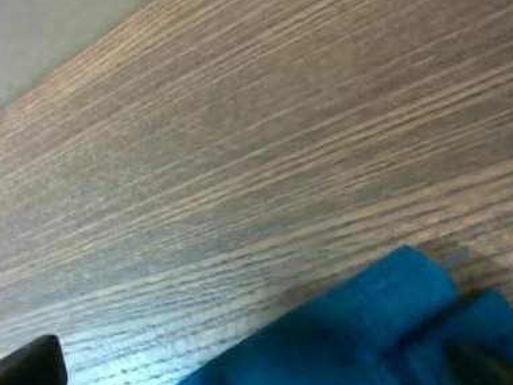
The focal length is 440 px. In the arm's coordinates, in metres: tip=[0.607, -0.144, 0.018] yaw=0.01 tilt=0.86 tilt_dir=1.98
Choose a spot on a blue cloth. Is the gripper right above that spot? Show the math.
Blue cloth: at (330, 377)
Spot straight below the gripper: (297, 359)
Offset right in the image ≈ 0.008 m
Offset up in the image ≈ -0.004 m
Image right, in the arm's axes = (cos(yaw), sin(yaw)) = (cos(0.01), sin(0.01)) = (1.000, 0.010)
Image up, in the arm's axes = (-sin(yaw), cos(yaw)) = (-0.010, 1.000)
Move = offset right × image right + offset up × image up = 0.008 × (1.000, 0.010) + (-0.004) × (-0.010, 1.000) = (0.008, -0.004) m
Target = tip + move = (0.607, -0.144) + (0.008, -0.004) = (0.615, -0.148) m
Distance to move = √(0.008² + (-0.004)²) = 0.009 m
Lined up (within 0.02 m)? 0.009 < 0.02, so yes
